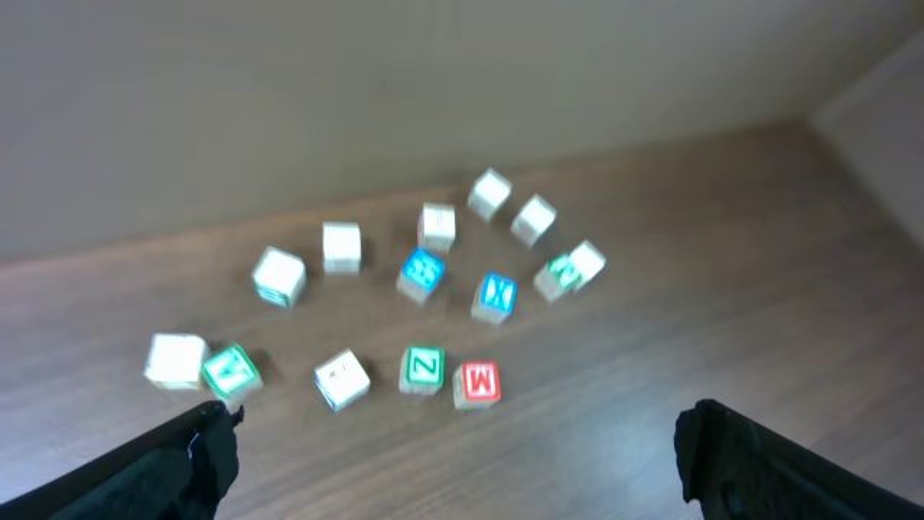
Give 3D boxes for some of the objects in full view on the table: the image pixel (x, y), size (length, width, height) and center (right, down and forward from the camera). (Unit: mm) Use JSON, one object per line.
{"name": "green letter cube", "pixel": [422, 367], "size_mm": [35, 33, 31], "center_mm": [-36, 93, 381]}
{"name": "white cube", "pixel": [279, 276], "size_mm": [36, 36, 31], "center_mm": [-150, 17, 389]}
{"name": "white cube", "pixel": [341, 240], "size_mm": [34, 28, 32], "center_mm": [-106, -7, 416]}
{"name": "blue letter cube", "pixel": [422, 273], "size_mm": [34, 33, 32], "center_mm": [-38, 17, 424]}
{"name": "blue letter cube", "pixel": [495, 298], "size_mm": [35, 34, 32], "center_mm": [27, 38, 432]}
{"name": "white cube", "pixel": [536, 217], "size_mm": [37, 32, 32], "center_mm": [73, -37, 490]}
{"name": "white cube", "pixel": [491, 189], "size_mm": [39, 33, 31], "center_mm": [28, -64, 492]}

